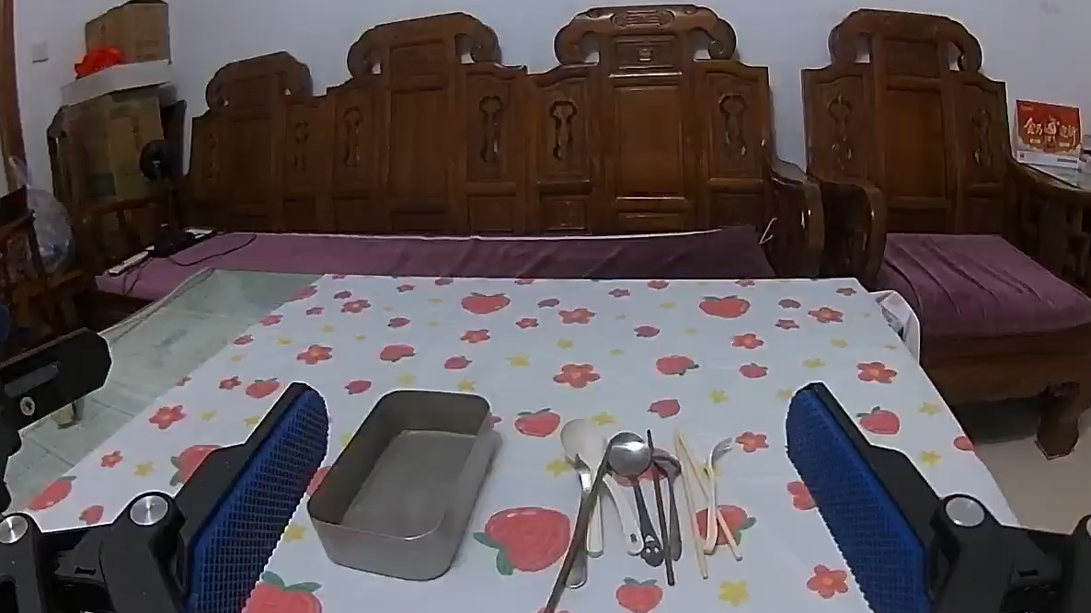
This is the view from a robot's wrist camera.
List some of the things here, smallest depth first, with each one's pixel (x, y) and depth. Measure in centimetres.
- gray metal tray: [399, 500], 48.0 cm
- white spoon: [585, 449], 51.6 cm
- white spoon: [596, 442], 52.4 cm
- wooden sofa: [648, 119], 157.0 cm
- cardboard box: [97, 143], 159.1 cm

